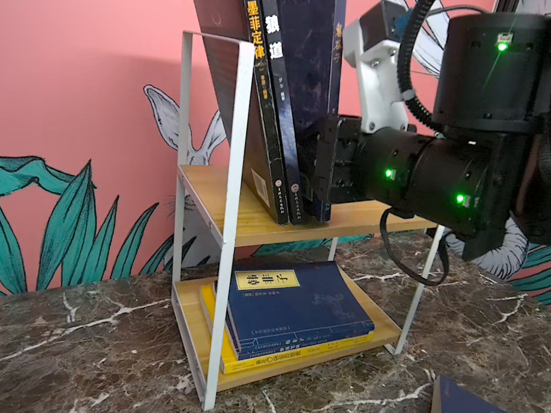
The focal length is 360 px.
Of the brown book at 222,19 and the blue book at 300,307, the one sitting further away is the blue book.
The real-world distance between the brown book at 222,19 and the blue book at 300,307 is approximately 32.4cm.
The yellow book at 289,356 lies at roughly 43.8cm from the camera.
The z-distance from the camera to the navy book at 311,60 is 31.9cm.
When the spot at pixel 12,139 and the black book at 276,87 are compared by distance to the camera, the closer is the black book at 276,87.
